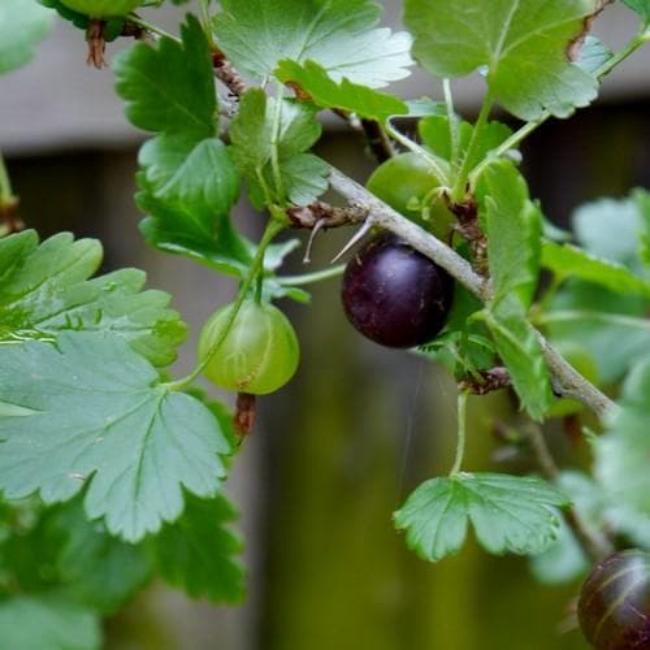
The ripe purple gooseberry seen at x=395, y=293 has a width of 1.5 cm.
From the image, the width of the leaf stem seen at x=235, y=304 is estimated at 0.1 cm.
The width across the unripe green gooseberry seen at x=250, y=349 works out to 1.4 cm.
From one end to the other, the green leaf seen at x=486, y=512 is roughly 2.2 cm.
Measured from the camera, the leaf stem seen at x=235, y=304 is 22.6 cm away.
